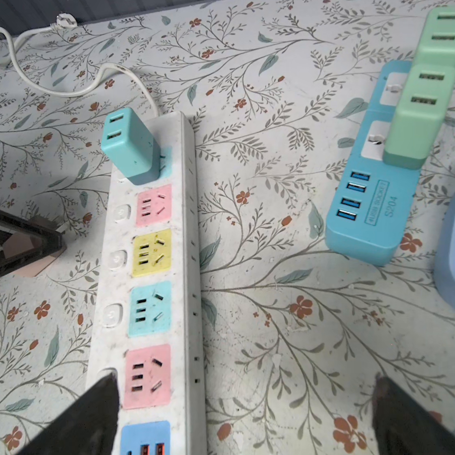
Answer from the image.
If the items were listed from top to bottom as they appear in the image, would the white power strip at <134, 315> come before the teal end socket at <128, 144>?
No.
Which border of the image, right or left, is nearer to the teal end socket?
Left.
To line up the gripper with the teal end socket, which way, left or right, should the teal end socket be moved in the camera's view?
Right.
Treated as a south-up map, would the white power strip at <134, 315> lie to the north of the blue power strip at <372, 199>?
Yes.
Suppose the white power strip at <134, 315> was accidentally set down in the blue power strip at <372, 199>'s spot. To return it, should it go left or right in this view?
Left.
